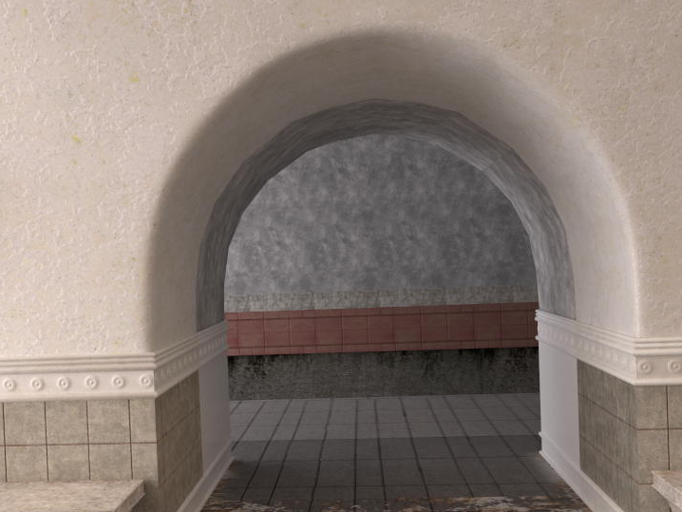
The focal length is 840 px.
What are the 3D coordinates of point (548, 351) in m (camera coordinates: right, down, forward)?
(1.67, 0.78, 6.88)

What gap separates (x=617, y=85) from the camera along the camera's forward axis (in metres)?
4.36

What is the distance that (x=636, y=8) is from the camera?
4.16 m

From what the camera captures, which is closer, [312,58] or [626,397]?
[312,58]

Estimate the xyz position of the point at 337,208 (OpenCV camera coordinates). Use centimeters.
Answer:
(-5, -71, 1261)

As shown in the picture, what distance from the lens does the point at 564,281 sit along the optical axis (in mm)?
6265

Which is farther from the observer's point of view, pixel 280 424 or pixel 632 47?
pixel 280 424

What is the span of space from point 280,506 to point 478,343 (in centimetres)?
743

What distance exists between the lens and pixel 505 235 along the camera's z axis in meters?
12.7

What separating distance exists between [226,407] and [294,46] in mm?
3826

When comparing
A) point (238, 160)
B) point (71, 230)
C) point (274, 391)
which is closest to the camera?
point (71, 230)

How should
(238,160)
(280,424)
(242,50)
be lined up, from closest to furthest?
(242,50), (238,160), (280,424)

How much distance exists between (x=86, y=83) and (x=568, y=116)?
2511mm

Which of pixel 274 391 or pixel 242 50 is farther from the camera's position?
pixel 274 391

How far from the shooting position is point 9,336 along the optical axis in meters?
4.78

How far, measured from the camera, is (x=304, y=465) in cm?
703

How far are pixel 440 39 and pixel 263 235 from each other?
28.5ft

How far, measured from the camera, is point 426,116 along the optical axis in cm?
648

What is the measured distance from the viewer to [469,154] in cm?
719

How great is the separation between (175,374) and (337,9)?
249 centimetres

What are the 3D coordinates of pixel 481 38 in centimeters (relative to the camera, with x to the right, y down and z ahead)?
(69, -107, 424)

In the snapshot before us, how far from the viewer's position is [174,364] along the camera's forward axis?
526 cm

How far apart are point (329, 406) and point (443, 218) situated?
3.97m
